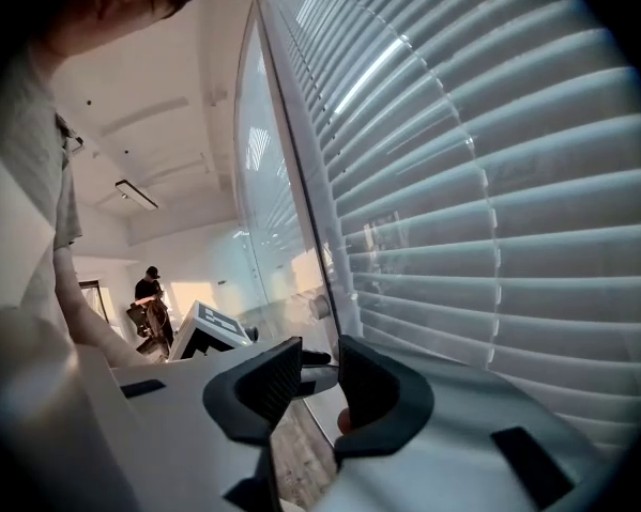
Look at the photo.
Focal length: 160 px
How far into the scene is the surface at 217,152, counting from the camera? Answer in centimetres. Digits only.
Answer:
240.7
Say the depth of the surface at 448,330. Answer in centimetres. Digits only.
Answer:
10.9
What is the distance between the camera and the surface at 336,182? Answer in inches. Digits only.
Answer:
7.7
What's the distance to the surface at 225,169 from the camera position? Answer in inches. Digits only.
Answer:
119.0
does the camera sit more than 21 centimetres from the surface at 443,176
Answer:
No
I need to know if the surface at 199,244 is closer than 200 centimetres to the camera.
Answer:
No
